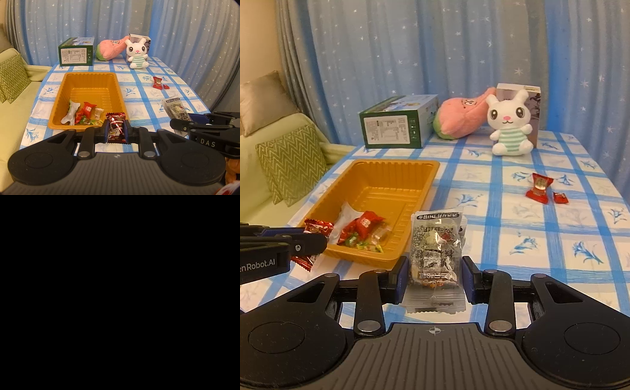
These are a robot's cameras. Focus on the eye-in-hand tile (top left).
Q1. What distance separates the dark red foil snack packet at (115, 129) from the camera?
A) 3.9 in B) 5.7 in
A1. B

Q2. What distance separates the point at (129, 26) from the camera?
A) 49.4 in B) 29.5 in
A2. B

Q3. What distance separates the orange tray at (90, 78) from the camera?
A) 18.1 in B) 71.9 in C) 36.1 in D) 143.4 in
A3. A

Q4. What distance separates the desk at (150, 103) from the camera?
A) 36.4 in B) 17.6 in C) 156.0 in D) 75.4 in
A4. B

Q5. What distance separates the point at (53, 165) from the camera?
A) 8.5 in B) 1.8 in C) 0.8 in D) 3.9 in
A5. B

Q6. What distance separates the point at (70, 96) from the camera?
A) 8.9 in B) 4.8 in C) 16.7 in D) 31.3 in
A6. C

